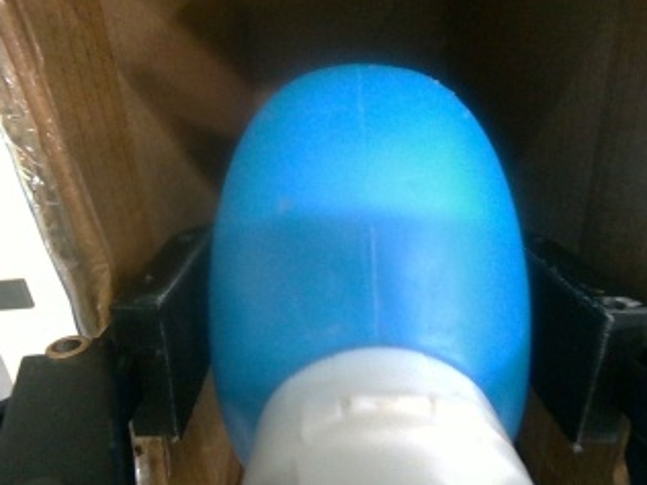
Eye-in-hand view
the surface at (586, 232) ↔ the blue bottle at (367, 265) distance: 4.4cm.
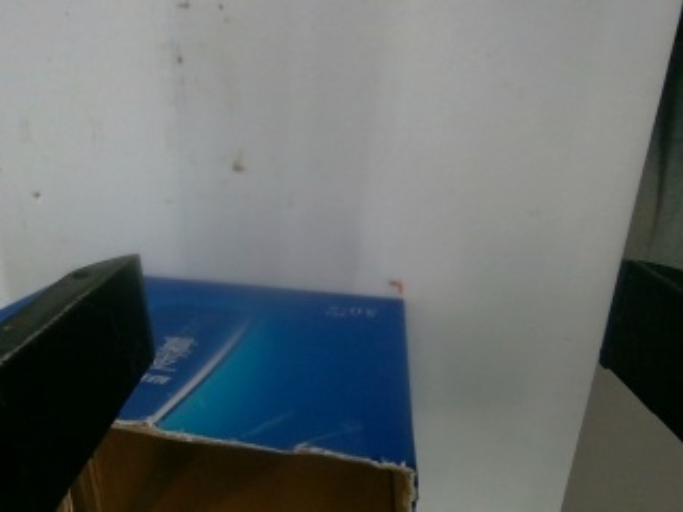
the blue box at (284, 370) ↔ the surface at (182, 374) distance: 5.0cm.
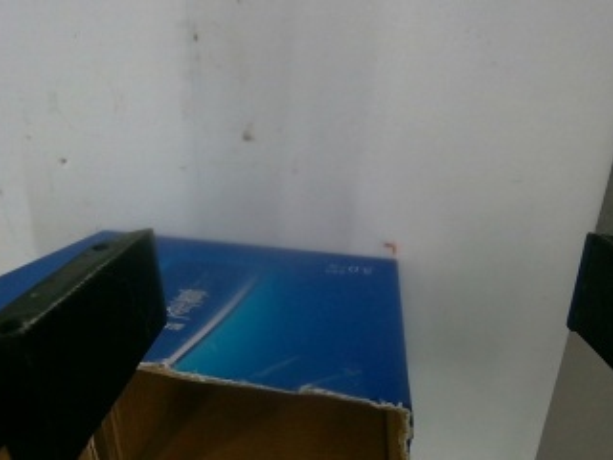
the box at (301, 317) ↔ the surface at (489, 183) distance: 16.9cm.
